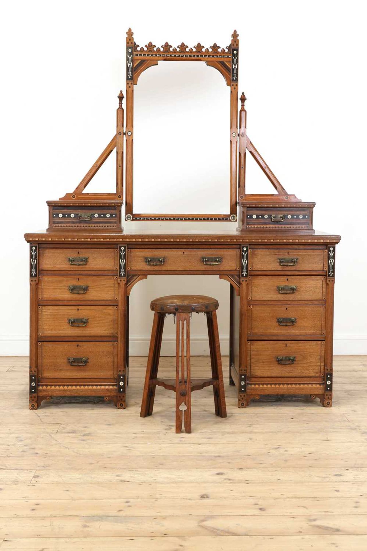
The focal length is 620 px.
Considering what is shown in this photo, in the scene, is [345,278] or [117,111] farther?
[345,278]

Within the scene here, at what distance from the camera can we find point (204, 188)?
13.9ft

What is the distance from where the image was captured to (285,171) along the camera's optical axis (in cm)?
428

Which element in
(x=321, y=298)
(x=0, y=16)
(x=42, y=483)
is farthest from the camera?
(x=0, y=16)

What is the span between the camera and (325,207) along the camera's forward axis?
14.3 feet

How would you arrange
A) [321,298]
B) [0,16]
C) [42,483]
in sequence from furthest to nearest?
1. [0,16]
2. [321,298]
3. [42,483]

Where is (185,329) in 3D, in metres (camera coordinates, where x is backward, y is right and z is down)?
(-3.14, 0.01, 0.28)

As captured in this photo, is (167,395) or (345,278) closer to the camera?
(167,395)

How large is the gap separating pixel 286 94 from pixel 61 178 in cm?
165

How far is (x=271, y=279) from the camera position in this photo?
3230 millimetres

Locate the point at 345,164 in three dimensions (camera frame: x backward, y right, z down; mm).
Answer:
(-4312, 1124, -774)

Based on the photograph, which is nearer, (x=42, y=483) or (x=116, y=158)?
(x=42, y=483)

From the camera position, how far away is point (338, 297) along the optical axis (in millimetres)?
4422

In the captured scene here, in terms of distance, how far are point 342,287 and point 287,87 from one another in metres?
1.45

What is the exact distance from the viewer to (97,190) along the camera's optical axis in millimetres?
4215

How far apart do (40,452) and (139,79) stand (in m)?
2.36

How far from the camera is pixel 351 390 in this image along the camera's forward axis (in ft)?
11.8

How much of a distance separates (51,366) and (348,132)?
101 inches

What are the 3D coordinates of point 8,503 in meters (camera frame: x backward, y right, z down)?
(-2.18, -0.62, 0.80)

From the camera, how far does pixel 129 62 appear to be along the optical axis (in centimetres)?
361

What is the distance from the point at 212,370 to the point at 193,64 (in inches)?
76.4

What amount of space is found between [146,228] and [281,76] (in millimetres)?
1388

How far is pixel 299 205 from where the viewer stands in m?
3.47
